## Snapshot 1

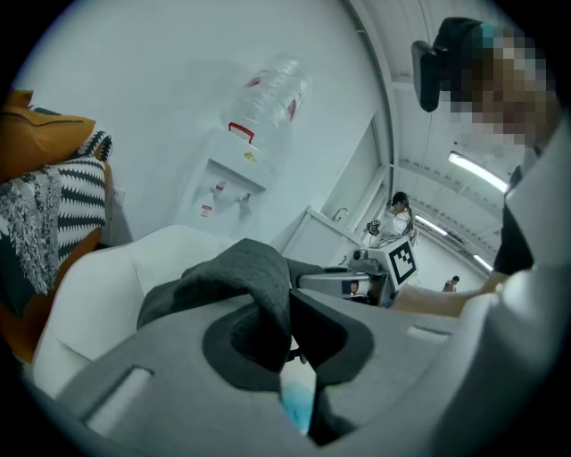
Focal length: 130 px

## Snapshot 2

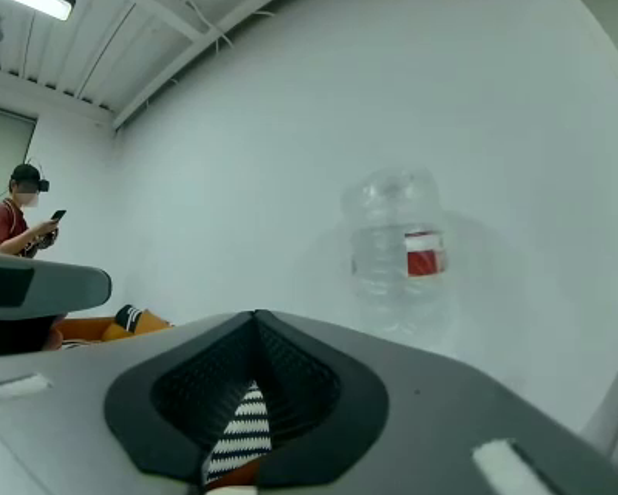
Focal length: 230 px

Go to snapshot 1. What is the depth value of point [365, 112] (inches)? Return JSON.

{"estimate_in": 45.7}

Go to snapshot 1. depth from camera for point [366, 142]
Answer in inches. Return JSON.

{"estimate_in": 68.1}

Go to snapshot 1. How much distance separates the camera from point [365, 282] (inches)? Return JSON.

{"estimate_in": 6.5}

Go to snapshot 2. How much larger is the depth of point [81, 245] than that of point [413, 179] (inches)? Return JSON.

{"estimate_in": 49.4}

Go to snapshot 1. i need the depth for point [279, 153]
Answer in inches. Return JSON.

{"estimate_in": 32.8}

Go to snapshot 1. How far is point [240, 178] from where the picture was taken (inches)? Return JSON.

{"estimate_in": 17.6}

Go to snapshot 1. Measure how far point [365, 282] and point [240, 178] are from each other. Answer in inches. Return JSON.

{"estimate_in": 18.3}

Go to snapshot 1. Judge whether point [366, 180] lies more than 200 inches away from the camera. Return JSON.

{"estimate": false}

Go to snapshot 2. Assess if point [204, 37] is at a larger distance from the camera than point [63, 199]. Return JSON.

{"estimate": false}

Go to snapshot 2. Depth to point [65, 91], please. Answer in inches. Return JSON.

{"estimate_in": 54.4}

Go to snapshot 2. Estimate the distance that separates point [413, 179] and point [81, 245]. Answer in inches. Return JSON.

{"estimate_in": 118.6}

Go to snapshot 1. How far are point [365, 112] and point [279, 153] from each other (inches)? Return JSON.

{"estimate_in": 52.5}

